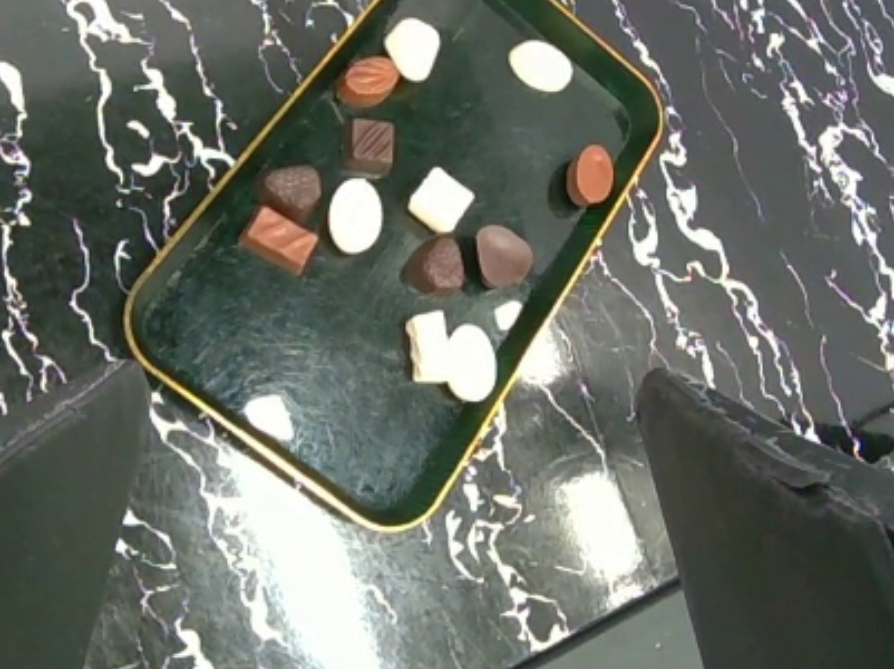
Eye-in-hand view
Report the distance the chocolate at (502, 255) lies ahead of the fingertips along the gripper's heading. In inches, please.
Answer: 9.1 in.
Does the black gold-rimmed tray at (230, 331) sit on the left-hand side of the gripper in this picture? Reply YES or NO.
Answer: YES.
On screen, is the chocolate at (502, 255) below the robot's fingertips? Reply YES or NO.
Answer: NO.
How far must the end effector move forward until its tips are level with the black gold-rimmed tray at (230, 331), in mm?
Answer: 177 mm.
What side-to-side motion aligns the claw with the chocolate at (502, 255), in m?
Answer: 0.053 m to the right.
